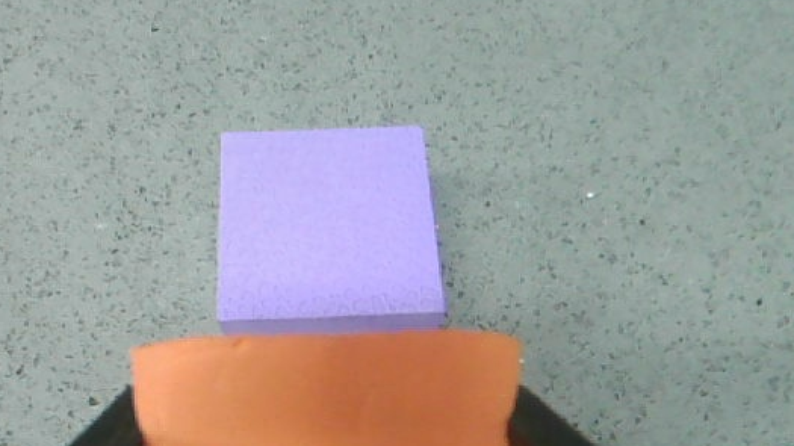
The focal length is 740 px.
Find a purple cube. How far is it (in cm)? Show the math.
Position in the image: (328, 238)
Edges: (220, 234), (435, 227)
Size in pixels = sqrt((435 - 220)^2 + (234 - 227)^2) = 215 px
Actual size ≈ 5.9 cm
Distance from the camera = focal length * actual size / size in pixels = 740 * 5.9 / 215 = 20.3 cm
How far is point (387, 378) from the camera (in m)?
0.103
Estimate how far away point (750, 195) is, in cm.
27.6
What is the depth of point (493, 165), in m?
0.284
